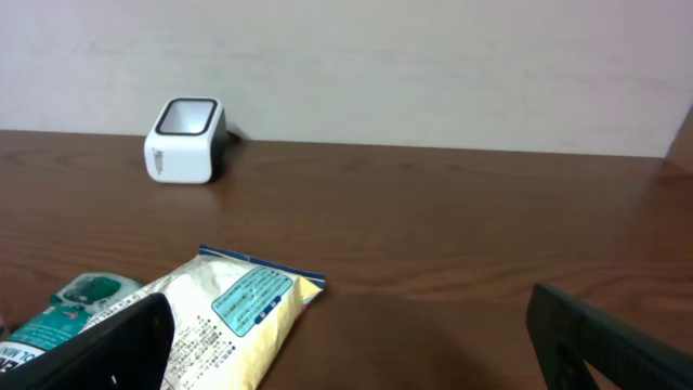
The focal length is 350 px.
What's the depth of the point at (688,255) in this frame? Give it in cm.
Roughly 39 centimetres from the viewpoint.
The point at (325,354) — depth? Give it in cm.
Estimated at 27 centimetres.
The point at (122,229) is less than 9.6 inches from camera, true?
No.
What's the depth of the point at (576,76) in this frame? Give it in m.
Looks like 0.54 metres.
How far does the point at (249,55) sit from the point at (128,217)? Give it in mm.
approx 291 millimetres
